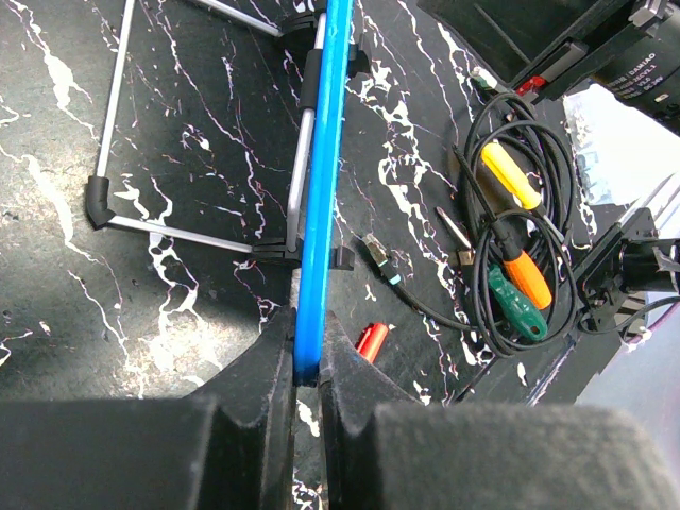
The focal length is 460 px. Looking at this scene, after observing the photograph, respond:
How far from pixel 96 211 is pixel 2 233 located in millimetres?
45

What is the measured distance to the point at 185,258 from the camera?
27.5cm

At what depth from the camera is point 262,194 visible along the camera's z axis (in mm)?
309

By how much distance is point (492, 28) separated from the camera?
0.279 meters

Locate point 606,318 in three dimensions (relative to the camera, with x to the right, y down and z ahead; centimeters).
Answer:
(31.2, 7.5, 55.5)

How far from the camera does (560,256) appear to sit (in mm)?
495

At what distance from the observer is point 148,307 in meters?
0.261

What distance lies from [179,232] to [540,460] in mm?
262

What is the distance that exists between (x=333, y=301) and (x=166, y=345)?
122mm

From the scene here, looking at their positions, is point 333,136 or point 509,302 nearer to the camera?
point 333,136

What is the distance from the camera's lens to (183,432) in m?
0.037

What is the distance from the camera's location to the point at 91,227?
0.805 ft

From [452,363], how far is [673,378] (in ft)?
1.528

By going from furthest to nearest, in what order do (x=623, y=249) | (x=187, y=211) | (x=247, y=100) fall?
(x=623, y=249) > (x=247, y=100) > (x=187, y=211)

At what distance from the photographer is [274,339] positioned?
0.109 metres

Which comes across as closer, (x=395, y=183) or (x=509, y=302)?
(x=395, y=183)

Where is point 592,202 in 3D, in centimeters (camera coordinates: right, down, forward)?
(29.4, -6.1, 55.3)
